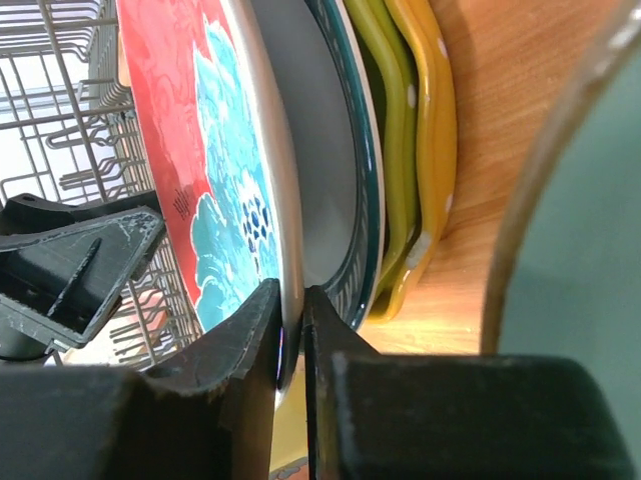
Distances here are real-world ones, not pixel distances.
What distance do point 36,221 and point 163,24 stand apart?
0.17 metres

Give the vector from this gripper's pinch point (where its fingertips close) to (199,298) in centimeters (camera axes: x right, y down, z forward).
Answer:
(-6.4, 1.9, 11.1)

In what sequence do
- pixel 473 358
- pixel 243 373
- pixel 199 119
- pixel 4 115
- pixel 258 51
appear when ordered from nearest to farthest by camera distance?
pixel 473 358 → pixel 243 373 → pixel 258 51 → pixel 199 119 → pixel 4 115

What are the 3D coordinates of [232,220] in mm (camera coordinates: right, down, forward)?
(-42, -9, 204)

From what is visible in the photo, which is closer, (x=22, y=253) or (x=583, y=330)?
(x=583, y=330)

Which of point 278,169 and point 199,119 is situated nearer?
point 278,169

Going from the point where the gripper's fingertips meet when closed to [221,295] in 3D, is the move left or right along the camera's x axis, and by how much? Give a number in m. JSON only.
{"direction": "left", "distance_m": 0.045}

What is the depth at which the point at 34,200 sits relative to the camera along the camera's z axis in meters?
0.29

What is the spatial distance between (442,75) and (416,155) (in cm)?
2.5

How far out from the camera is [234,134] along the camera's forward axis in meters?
0.18

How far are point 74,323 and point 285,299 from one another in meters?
0.17

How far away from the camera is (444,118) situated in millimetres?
134

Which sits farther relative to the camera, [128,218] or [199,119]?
[128,218]

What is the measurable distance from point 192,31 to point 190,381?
0.16m

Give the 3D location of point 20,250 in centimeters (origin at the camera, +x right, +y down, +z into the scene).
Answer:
(-16.1, 0.6, 22.4)

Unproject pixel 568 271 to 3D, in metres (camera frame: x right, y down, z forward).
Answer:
(0.073, 0.009, 0.128)

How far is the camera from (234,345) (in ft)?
0.29

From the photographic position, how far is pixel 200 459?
0.184 ft

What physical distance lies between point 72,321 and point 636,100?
0.26 metres

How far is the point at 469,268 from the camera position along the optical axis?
0.529ft

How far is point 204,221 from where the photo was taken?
0.771 ft

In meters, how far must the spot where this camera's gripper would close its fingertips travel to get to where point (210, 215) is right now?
0.10

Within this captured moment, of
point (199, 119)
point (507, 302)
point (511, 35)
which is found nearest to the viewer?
point (511, 35)

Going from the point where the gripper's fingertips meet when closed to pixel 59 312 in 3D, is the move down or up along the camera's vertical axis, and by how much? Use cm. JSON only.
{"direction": "down", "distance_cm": 2.3}

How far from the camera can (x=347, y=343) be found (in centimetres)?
8.9

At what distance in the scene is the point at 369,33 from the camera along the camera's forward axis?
0.12 m

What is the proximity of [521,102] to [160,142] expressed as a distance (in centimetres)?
19.7
